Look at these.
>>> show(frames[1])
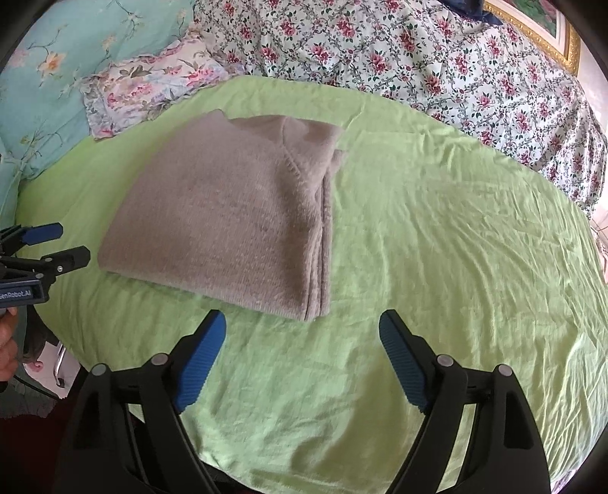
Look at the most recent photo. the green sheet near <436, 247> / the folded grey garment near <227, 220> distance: 23.1 cm.
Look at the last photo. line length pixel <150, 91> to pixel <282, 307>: 63.5 cm.
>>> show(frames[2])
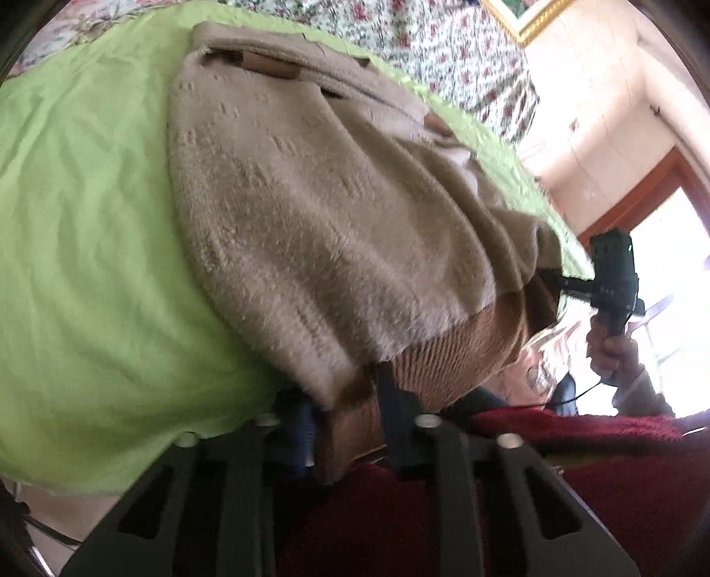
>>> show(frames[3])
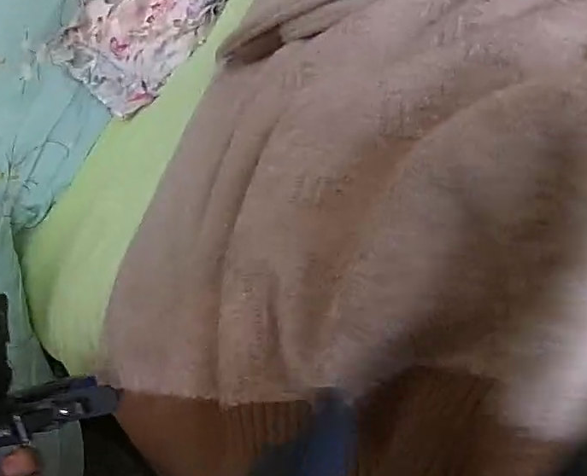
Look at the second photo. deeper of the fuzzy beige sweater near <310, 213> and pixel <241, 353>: The fuzzy beige sweater near <310, 213>.
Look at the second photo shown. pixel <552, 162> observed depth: 131.7 cm.
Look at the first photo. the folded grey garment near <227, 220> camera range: 19.3 cm.
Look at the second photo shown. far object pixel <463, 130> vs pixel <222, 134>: Pixel <463, 130>.
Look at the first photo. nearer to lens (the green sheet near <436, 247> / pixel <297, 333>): Pixel <297, 333>.
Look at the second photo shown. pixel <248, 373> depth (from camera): 9.5 cm.
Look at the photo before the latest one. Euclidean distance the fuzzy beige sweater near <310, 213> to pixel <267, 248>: 2.7 cm.
